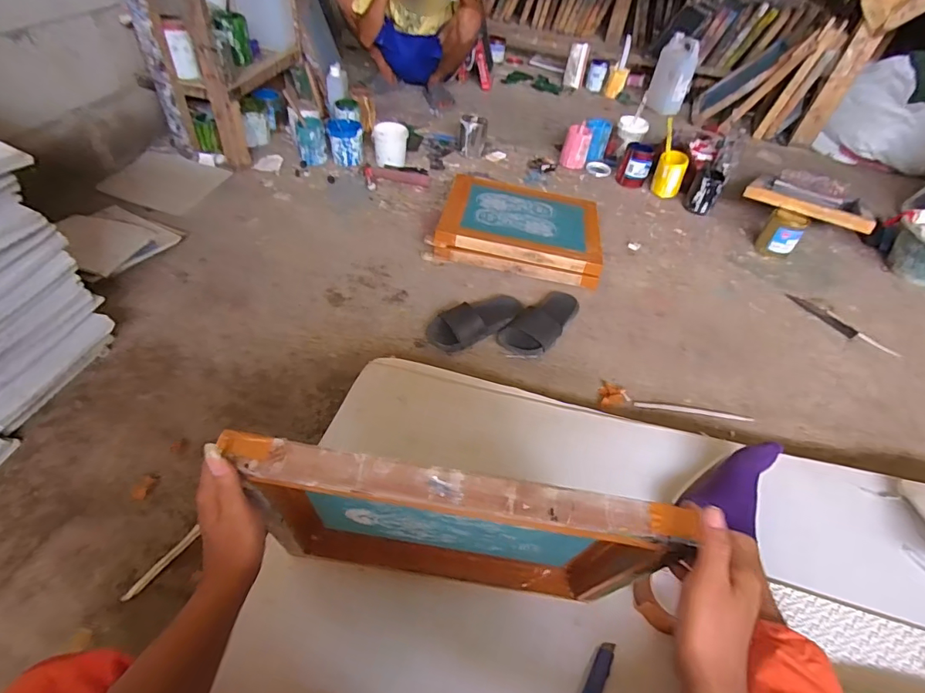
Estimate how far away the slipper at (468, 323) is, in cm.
119.1
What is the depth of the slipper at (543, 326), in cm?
119.3
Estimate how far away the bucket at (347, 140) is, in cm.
153.9
